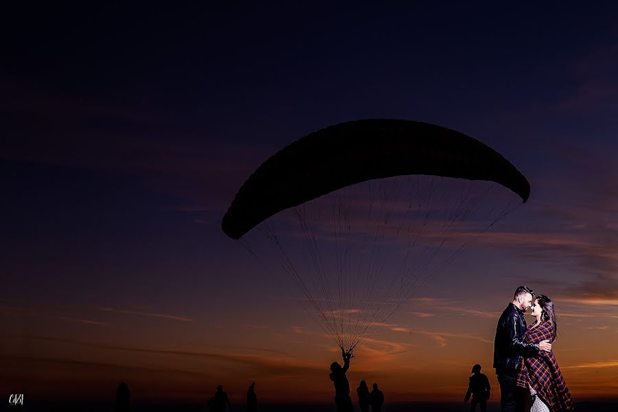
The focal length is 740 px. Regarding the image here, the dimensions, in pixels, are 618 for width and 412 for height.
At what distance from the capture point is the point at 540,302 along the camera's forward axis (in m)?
13.2

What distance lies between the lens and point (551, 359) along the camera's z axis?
12.9 metres

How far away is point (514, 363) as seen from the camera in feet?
43.2

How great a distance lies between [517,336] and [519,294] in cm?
75

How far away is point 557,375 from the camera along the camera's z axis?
12.9 meters

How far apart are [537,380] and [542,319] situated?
3.52ft

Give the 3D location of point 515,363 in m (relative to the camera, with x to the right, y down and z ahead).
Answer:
(3.69, 2.82, 13.15)

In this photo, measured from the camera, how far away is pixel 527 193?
21.6m

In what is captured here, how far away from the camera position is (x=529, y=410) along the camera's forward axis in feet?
42.2

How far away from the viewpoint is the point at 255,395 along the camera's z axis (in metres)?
32.8

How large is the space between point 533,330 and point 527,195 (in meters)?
9.36

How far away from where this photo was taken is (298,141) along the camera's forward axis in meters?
20.1

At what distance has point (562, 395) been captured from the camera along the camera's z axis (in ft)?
42.1

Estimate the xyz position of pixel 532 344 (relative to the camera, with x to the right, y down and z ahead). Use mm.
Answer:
(3903, 2416, 12844)

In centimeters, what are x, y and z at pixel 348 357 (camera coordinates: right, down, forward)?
(115, 440, 2139)
